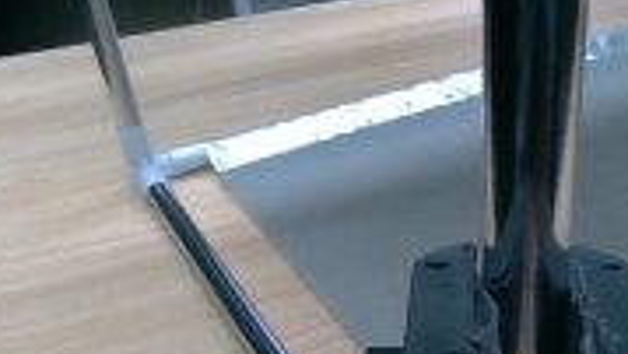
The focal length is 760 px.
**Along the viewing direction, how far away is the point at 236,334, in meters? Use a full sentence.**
The camera is separated from the point at 236,334 by 0.251 m.

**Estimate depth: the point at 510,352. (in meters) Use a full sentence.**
The camera is separated from the point at 510,352 by 0.089 m.

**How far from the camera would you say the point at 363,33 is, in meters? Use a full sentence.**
The picture puts the point at 363,33 at a depth of 0.502 m.

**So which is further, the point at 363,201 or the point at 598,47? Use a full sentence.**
Given the point at 363,201 and the point at 598,47, the farther one from the lens is the point at 598,47.

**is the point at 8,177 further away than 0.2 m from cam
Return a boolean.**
True

